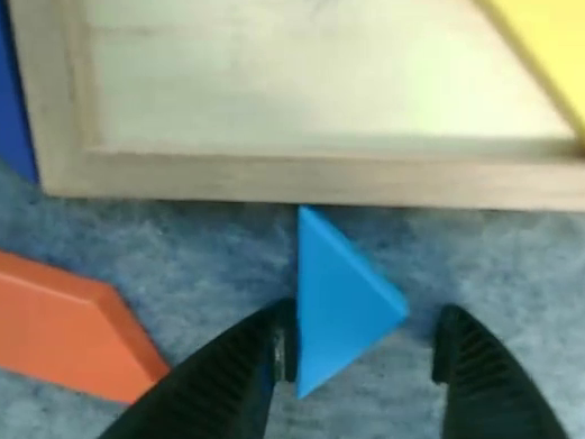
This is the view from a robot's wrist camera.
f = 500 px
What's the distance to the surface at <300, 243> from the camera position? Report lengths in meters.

0.101 m

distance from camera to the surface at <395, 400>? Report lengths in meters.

0.121 m

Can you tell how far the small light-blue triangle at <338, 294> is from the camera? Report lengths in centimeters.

10.3 cm

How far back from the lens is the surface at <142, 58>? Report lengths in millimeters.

96 mm

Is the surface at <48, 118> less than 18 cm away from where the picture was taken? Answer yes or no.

yes

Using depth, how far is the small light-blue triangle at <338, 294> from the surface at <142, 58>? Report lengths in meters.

0.059 m

